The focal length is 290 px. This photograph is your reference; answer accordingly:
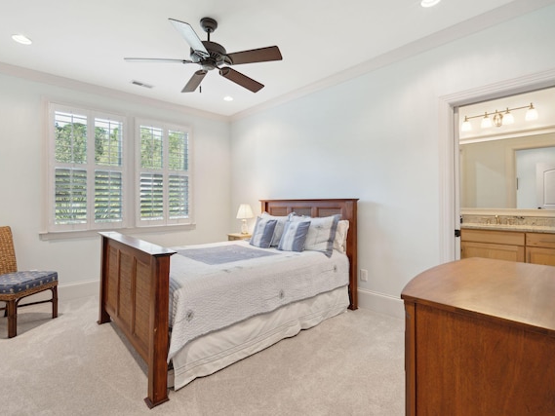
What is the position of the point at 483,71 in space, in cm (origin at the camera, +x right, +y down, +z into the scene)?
(181, -120, 260)

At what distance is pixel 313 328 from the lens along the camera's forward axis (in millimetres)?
2817

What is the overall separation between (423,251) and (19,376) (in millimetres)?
3519

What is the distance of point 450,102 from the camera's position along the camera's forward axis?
9.10ft

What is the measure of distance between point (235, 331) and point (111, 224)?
108 inches

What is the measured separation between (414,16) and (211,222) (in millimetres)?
3999

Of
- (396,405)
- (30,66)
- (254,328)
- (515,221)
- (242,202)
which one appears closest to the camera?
(396,405)

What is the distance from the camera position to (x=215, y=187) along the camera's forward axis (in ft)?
17.0

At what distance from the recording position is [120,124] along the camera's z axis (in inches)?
159

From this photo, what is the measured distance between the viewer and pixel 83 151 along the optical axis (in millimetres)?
3698

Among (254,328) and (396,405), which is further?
(254,328)

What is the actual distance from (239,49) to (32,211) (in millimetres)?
3121

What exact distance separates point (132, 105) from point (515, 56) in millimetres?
4471

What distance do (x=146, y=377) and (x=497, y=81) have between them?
3656 mm

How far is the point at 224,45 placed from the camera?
293cm

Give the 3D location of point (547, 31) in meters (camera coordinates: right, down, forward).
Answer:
(2.09, -1.37, 2.32)

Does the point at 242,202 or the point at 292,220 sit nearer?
the point at 292,220

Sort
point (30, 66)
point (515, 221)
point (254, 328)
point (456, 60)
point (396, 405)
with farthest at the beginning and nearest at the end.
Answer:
point (515, 221) → point (30, 66) → point (456, 60) → point (254, 328) → point (396, 405)

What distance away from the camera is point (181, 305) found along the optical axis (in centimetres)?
187

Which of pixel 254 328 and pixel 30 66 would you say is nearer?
pixel 254 328

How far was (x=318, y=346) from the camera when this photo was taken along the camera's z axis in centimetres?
247

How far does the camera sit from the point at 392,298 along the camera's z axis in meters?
3.18

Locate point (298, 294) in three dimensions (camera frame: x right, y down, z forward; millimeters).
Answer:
(196, 809, 2686)
